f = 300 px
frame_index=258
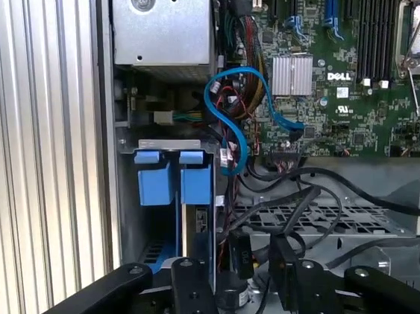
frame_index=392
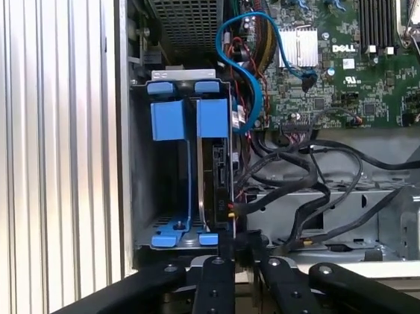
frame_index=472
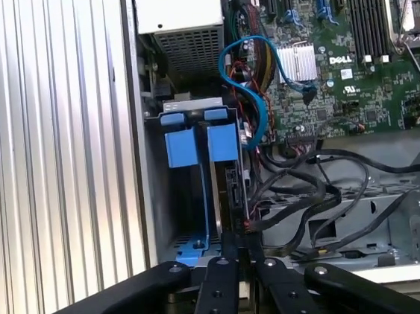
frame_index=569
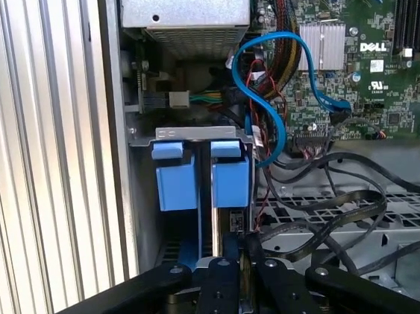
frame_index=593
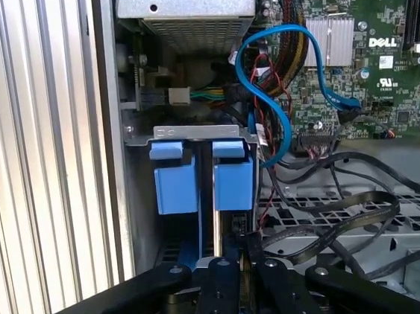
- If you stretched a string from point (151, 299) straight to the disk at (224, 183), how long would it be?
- 7.7 cm
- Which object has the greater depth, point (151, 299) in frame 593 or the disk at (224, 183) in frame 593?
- the disk at (224, 183) in frame 593
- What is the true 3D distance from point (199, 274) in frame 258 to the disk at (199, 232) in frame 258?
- 12.0 cm
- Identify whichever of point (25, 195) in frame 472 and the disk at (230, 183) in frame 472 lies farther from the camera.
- point (25, 195) in frame 472
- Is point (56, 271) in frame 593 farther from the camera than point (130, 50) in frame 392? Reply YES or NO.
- YES
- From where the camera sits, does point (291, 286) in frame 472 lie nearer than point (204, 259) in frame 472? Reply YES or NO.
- YES
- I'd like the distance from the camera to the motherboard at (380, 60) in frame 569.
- 29.0 cm
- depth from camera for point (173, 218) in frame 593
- 28.1 cm
